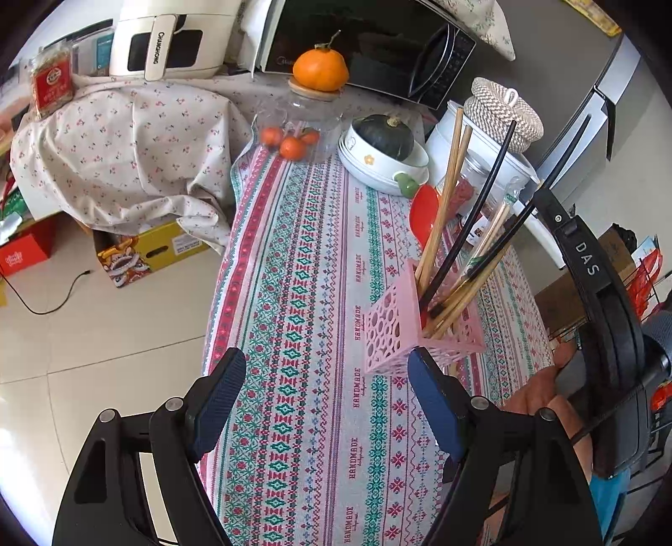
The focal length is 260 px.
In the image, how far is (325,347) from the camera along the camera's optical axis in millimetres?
249

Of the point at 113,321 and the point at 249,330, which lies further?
the point at 113,321

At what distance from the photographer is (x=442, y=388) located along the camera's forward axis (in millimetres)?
82

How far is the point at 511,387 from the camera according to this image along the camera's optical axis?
0.961ft

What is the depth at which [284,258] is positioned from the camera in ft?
0.94

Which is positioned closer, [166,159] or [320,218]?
[320,218]

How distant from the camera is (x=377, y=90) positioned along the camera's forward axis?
42.7cm

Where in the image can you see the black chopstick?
[564, 159]

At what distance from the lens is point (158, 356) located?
1.456 ft

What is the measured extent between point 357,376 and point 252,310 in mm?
122

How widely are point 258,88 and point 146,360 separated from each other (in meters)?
0.58

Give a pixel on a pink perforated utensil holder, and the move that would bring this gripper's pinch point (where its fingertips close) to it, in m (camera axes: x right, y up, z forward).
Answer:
[403, 332], offset (0.058, -0.003, 0.060)

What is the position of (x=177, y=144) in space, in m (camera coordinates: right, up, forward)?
(-0.269, 0.246, 0.351)

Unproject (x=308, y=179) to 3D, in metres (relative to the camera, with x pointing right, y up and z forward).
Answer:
(-0.031, 0.158, 0.371)

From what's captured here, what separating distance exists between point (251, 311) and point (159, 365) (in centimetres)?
36.7

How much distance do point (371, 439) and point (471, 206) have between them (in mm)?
383

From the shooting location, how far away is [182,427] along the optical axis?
0.205 ft

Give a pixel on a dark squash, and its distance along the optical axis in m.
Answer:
[384,139], 0.350 m

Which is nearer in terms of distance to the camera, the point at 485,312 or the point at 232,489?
the point at 232,489

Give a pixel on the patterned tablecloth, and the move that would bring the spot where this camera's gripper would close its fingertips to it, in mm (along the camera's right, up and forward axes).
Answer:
(303,294), offset (-27, 23, 142)

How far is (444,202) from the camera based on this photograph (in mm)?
175

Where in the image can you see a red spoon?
[424,214]
